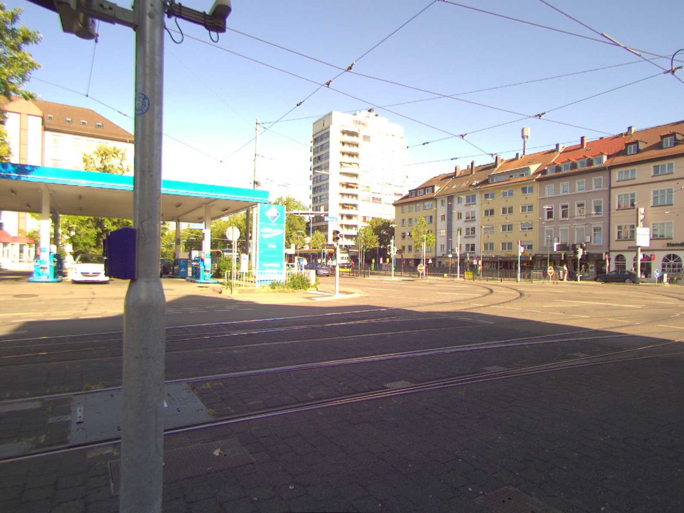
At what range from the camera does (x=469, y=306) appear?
13075mm

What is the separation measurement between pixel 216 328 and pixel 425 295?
11255mm

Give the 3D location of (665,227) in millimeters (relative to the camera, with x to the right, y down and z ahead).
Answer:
(38380, -3279, 51310)

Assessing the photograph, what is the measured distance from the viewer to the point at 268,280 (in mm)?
18791

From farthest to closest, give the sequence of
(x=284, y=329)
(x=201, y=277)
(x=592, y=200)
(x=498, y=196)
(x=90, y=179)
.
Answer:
1. (x=498, y=196)
2. (x=592, y=200)
3. (x=201, y=277)
4. (x=90, y=179)
5. (x=284, y=329)

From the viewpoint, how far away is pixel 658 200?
51.4 meters

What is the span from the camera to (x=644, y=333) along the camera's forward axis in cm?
862

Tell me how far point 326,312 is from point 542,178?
62216 mm

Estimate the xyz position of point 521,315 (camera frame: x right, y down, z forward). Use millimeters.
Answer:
(4598, 1468, 10952)

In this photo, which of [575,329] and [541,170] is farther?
[541,170]

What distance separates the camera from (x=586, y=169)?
2302 inches

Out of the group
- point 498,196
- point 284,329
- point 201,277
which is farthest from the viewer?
point 498,196

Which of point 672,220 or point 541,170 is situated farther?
point 541,170

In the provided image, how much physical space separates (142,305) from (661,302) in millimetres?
18382

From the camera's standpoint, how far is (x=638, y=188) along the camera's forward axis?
5307cm

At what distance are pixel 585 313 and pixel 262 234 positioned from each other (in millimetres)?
13292

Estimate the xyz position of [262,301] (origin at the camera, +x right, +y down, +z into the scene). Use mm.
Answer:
(-2835, 1545, 14839)

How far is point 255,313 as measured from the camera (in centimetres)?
1055

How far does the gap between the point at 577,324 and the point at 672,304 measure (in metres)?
7.86

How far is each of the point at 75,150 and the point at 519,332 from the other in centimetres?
6150

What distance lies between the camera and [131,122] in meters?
1.65

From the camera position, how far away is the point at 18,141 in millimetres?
46909

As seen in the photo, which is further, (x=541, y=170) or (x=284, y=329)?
(x=541, y=170)
